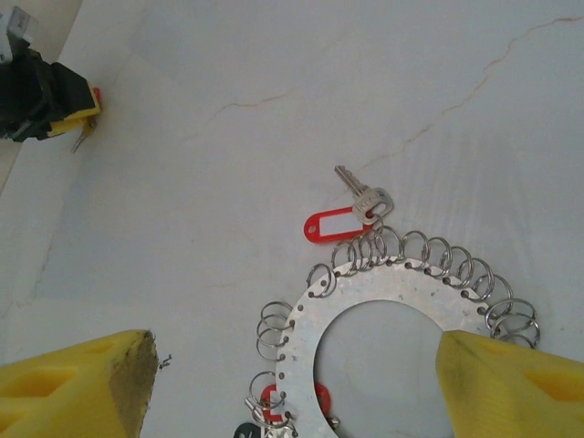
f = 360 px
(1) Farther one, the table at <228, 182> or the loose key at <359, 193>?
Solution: The table is further away.
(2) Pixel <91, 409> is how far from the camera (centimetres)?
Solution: Its depth is about 6.7 cm.
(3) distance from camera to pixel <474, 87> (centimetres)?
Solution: It's about 22.5 cm away.
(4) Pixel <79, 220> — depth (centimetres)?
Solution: It's roughly 41.3 cm from the lens.
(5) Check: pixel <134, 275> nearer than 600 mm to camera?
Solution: yep
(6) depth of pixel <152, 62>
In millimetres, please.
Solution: Roughly 424 mm.
